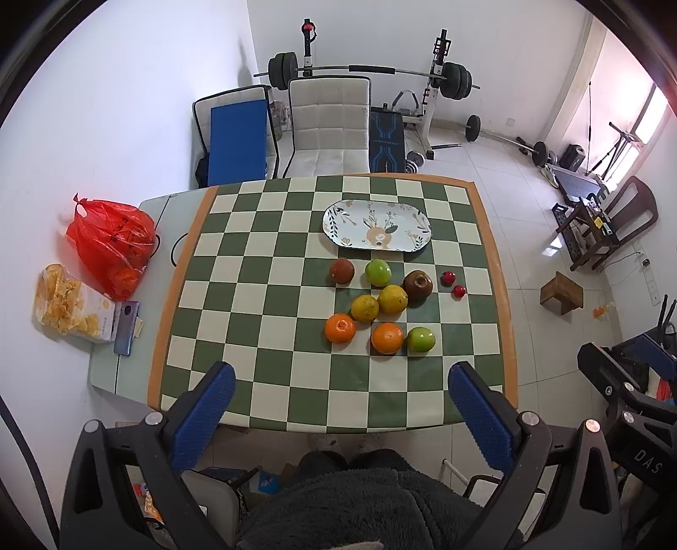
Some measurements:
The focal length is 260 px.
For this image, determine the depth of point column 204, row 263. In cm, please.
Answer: 61.5
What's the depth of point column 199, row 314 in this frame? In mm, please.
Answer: 555
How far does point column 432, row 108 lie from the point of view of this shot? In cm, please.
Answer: 170.6
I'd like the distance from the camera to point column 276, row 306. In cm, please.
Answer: 56.5
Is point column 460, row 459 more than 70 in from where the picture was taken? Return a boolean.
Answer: False
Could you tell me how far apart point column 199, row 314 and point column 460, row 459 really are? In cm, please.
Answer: 128.0
